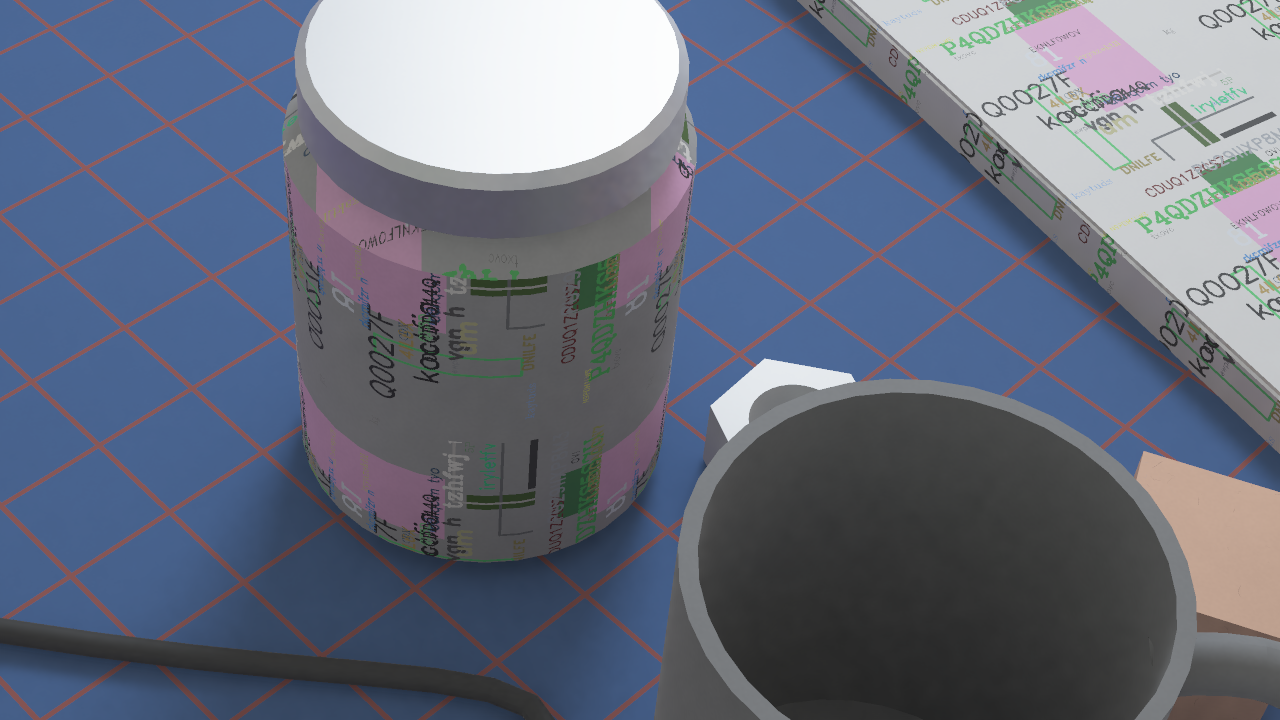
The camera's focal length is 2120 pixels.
the surface at (x=856, y=431) depth from viewpoint:
0.349 m
the surface at (x=235, y=645) depth from viewpoint:
0.411 m
the jar at (x=486, y=262) depth from viewpoint:
0.363 m
the surface at (x=1141, y=97) depth from viewpoint:
0.524 m
the surface at (x=86, y=85) depth from viewpoint:
0.519 m
